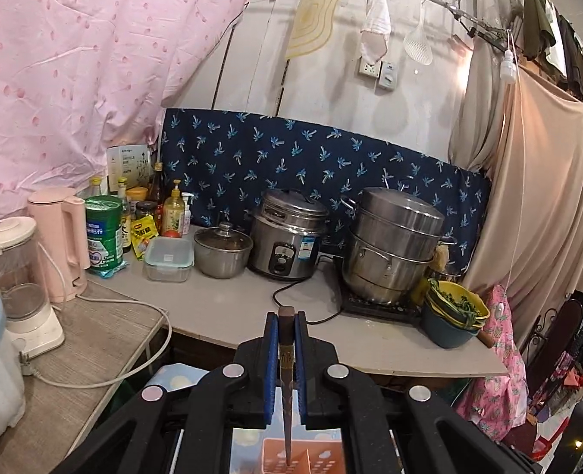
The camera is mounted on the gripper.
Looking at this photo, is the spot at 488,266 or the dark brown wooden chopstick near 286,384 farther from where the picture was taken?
spot at 488,266
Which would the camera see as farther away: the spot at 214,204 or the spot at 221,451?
spot at 214,204
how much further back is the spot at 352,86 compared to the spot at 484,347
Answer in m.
0.282
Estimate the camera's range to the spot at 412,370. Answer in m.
0.568
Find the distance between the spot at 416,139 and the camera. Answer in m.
1.047
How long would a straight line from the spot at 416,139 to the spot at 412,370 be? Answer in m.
0.951
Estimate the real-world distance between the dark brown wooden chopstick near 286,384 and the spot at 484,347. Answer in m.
0.972
